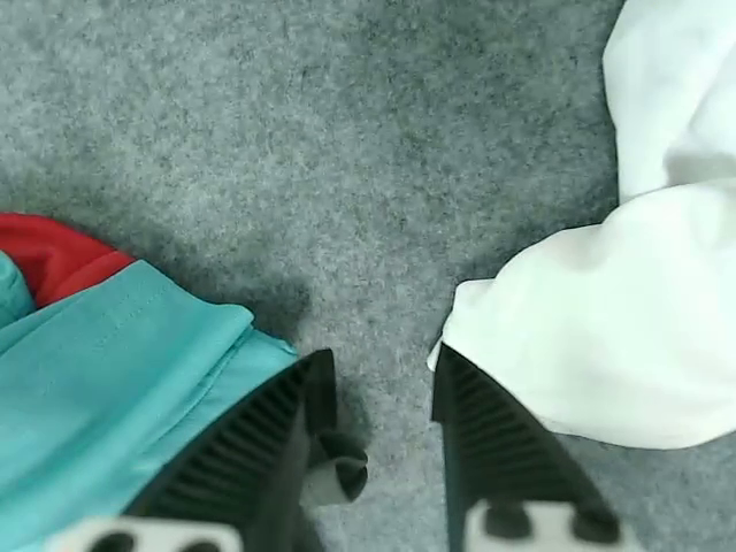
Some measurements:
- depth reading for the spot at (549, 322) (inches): 8.5
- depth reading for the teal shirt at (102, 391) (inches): 7.0
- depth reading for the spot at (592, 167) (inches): 8.4
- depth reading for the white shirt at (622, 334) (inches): 8.3
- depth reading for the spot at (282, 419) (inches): 4.1
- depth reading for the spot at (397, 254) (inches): 8.9
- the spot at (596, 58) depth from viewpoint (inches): 8.1
